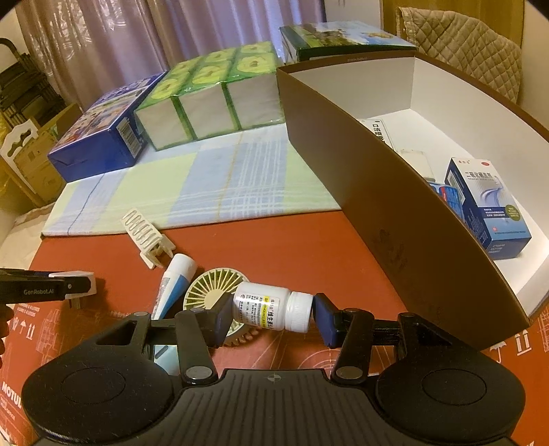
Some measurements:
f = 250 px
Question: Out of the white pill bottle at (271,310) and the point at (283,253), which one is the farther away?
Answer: Probably the point at (283,253).

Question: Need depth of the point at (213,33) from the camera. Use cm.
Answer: Approximately 100.0 centimetres.

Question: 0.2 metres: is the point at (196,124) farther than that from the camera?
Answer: Yes.

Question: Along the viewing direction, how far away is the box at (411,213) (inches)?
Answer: About 5.7 inches.

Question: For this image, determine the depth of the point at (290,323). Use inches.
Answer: That's 5.1 inches.

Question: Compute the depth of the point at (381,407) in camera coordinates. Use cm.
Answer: The depth is 4.4 centimetres.

